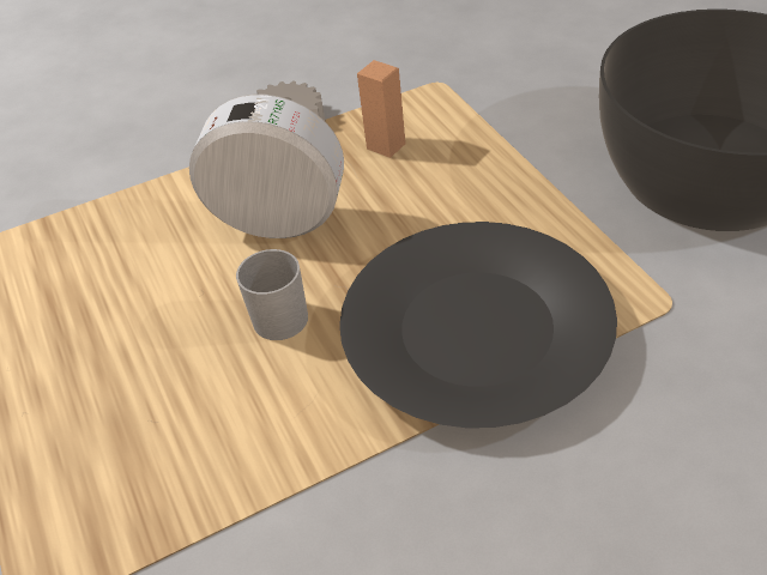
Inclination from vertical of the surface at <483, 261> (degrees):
61 degrees
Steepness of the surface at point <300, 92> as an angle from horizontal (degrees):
1 degree
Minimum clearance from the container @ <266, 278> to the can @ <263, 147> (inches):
2 inches
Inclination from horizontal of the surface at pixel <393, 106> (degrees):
90 degrees
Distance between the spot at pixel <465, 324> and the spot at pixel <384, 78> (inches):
7 inches
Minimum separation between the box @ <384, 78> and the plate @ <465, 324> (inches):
4 inches
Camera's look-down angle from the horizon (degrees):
46 degrees
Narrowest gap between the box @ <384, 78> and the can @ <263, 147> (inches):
2 inches
